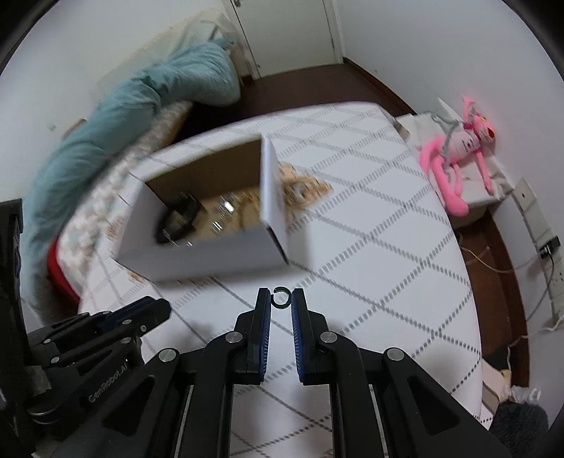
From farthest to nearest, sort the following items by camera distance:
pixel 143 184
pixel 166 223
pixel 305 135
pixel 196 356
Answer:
pixel 305 135
pixel 166 223
pixel 143 184
pixel 196 356

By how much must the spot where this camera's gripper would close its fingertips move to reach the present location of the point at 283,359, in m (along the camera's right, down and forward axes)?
(0.001, 0.066, 0.036)

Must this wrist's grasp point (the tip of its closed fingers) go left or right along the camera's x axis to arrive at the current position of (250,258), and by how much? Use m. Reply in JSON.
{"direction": "left", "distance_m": 0.028}

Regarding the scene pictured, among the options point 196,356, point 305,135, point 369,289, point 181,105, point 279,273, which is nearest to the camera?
point 196,356

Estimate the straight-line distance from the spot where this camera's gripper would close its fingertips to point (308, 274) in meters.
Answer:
0.07

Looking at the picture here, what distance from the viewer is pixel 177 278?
0.740ft

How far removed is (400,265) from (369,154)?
6.18 inches

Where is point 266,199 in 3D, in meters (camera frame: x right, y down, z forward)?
(-0.010, -0.029, 0.160)

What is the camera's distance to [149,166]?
15.81 inches

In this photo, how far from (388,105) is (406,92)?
0.702ft

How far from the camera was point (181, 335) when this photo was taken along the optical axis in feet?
0.64

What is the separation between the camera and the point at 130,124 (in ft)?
1.46

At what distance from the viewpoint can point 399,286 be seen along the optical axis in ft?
0.56

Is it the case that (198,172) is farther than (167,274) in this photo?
Yes

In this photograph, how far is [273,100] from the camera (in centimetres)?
134.9

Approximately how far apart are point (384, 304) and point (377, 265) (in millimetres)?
37

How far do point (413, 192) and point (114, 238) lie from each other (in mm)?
469

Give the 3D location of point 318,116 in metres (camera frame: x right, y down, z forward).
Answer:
(0.066, -0.214, 0.330)

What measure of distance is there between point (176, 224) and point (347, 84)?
5.567 ft

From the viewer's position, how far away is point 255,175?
0.26 meters

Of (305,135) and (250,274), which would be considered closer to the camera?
(250,274)

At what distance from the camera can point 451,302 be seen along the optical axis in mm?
147

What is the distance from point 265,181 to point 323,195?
0.303ft

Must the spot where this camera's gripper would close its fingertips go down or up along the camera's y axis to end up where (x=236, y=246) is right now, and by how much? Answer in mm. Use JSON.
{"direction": "up", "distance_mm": 31}

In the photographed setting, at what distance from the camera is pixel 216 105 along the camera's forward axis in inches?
39.14

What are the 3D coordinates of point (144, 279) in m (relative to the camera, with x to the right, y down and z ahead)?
(-0.182, 0.053, 0.246)
